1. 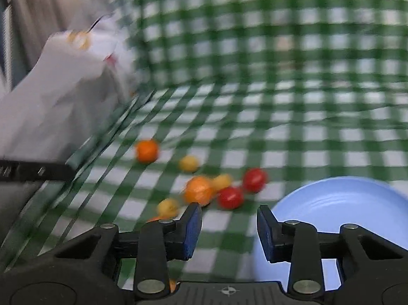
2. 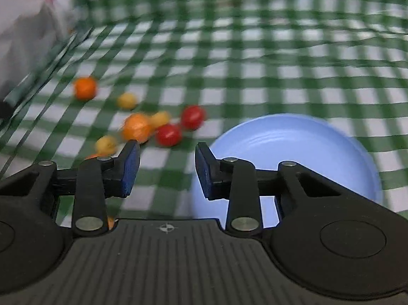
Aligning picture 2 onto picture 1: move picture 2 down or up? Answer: Down.
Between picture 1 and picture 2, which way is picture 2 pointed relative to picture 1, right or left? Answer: Right.
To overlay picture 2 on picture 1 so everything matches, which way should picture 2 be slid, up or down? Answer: Down.
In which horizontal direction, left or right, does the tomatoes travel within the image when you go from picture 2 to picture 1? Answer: Right.
